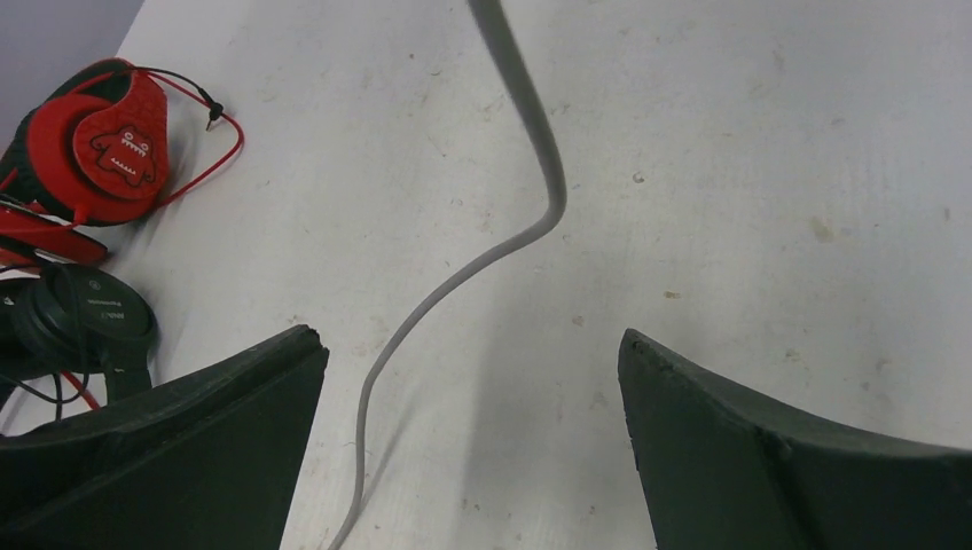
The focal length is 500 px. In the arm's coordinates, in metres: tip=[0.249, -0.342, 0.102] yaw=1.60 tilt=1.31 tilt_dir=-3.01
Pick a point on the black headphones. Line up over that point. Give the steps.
Black headphones: at (79, 327)
Going straight down, the gripper lands at: (540, 391)
Gap right in the picture ≈ -0.252 m
Gap up in the picture ≈ 0.039 m
Picture right, in the arm's axes = (cos(yaw), sin(yaw)) = (cos(1.60), sin(1.60)) = (-0.029, 1.000)
Picture up, in the arm's axes = (-sin(yaw), cos(yaw)) = (-1.000, -0.029)
Move = gap right × picture right + gap up × picture up = -0.252 × (-0.029, 1.000) + 0.039 × (-1.000, -0.029) = (-0.032, -0.253) m
Target = tip + move = (0.249, -0.342) + (-0.032, -0.253) = (0.217, -0.595) m
Distance to move = √((-0.032)² + (-0.253)²) = 0.255 m
Lined up before the move (within 0.02 m)? 0.255 ≥ 0.02, so no
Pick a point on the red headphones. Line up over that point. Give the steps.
Red headphones: at (86, 157)
Going straight down, the gripper lands at: (540, 391)
Gap right in the picture ≈ -0.275 m
Gap up in the picture ≈ 0.151 m
Picture right, in the arm's axes = (cos(yaw), sin(yaw)) = (cos(1.60), sin(1.60)) = (-0.029, 1.000)
Picture up, in the arm's axes = (-sin(yaw), cos(yaw)) = (-1.000, -0.029)
Move = gap right × picture right + gap up × picture up = -0.275 × (-0.029, 1.000) + 0.151 × (-1.000, -0.029) = (-0.143, -0.279) m
Target = tip + move = (0.249, -0.342) + (-0.143, -0.279) = (0.106, -0.621) m
Distance to move = √((-0.143)² + (-0.279)²) = 0.314 m
Lined up before the move (within 0.02 m)? 0.314 ≥ 0.02, so no
